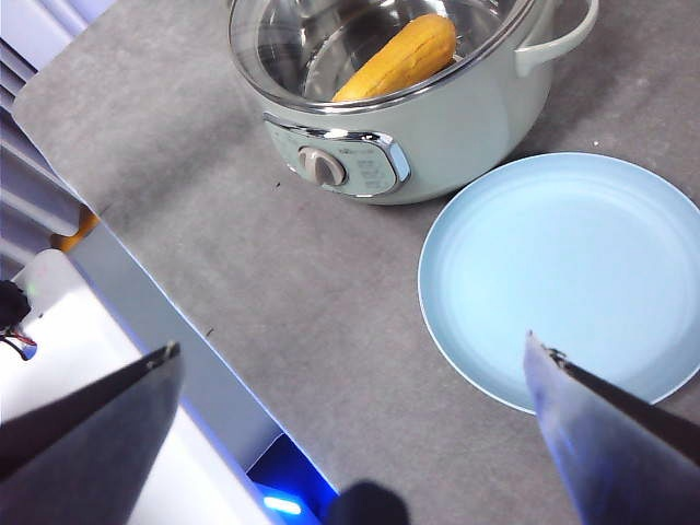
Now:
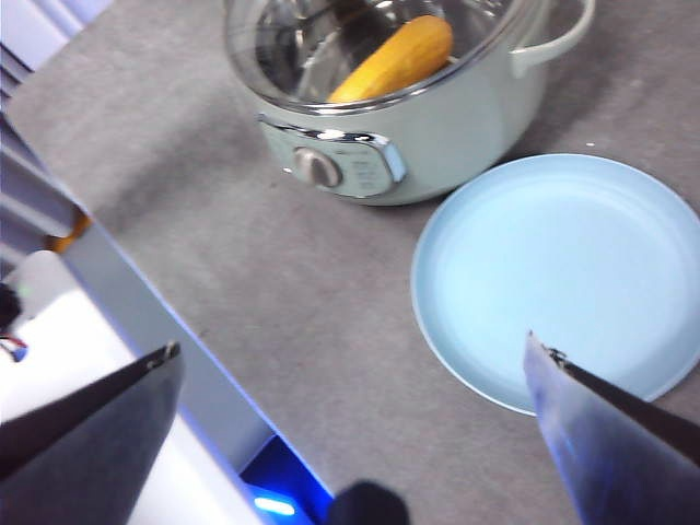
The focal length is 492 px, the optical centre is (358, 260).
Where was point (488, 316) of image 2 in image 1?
[494, 316]
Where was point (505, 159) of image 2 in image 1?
[511, 158]
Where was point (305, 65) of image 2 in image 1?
[309, 64]
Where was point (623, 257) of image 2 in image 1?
[631, 256]
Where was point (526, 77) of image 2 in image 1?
[531, 75]
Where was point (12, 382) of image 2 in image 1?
[18, 380]
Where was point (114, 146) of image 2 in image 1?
[119, 145]
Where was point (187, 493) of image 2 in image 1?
[195, 492]
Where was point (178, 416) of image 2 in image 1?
[184, 415]
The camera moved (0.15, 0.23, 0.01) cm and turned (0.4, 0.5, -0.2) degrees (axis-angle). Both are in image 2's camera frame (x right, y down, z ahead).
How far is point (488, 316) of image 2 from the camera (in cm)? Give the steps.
Same point in image 1: (494, 316)
Lens distortion: small
Corrected for the turn = (494, 316) rotated by (-0.4, -0.5, 0.2) degrees = (489, 320)
Parallax in y = 320 - 316 = 4 px, too small to triangulate
Depth by eye ≈ 36.7 cm
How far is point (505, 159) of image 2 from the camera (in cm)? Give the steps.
Same point in image 1: (511, 158)
Lens distortion: small
Corrected for the turn = (511, 158) rotated by (-0.4, -0.5, 0.2) degrees = (506, 162)
Parallax in y = 162 - 159 = 3 px, too small to triangulate
Depth by eye ≈ 42.5 cm
